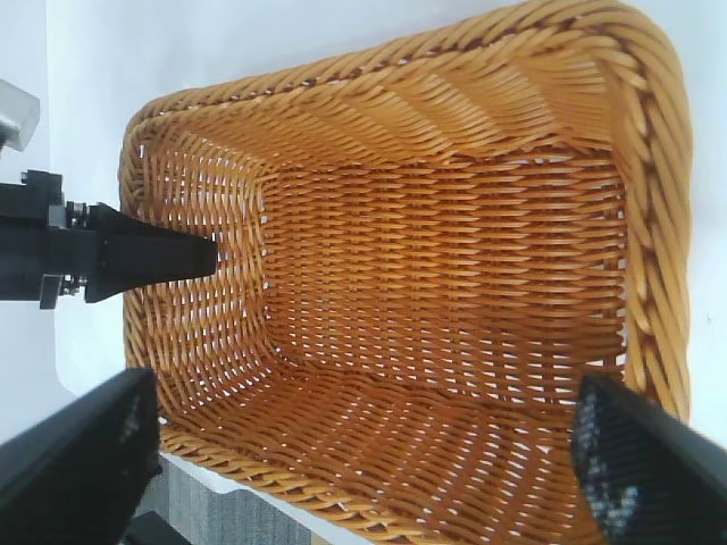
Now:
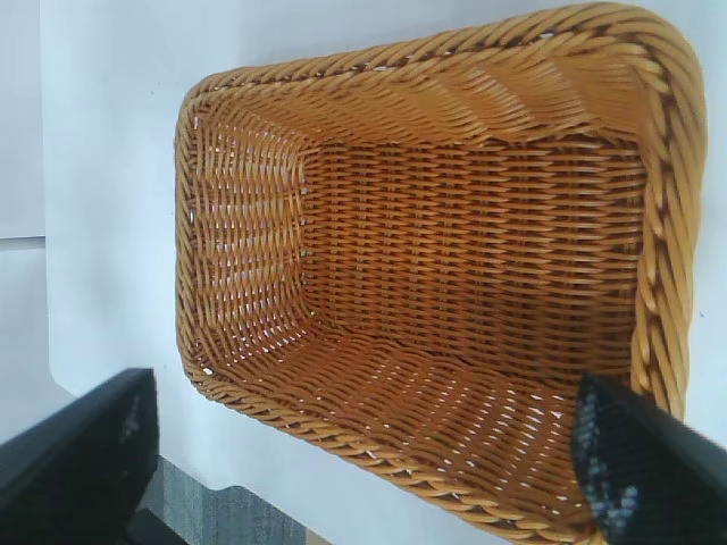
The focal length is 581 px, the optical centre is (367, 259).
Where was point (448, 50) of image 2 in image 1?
[403, 58]
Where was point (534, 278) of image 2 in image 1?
[511, 301]
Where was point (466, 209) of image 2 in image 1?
[435, 230]
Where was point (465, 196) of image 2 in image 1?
[433, 217]
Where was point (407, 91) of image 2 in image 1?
[363, 105]
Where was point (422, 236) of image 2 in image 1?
[390, 261]
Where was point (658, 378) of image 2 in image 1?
hidden
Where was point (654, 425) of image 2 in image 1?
on the gripper
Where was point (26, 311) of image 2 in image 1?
out of view
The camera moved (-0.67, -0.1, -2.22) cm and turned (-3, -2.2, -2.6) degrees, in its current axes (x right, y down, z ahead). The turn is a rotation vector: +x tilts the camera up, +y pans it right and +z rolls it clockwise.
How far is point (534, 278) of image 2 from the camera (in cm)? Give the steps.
Same point in image 1: (511, 301)
Lens distortion: small
Without the rotation = (511, 301) rotated by (3, 2.2, 2.6) degrees = (533, 278)
Disparity in x = 533 - 534 = -1 px, too small to triangulate
Depth ≈ 28.6 cm
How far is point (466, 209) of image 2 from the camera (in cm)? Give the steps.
Same point in image 1: (435, 230)
Lens distortion: small
Without the rotation = (435, 230) rotated by (3, 2.2, 2.6) degrees = (460, 203)
Disparity in x = 460 - 466 = -6 px, too small to triangulate
Depth ≈ 30.8 cm
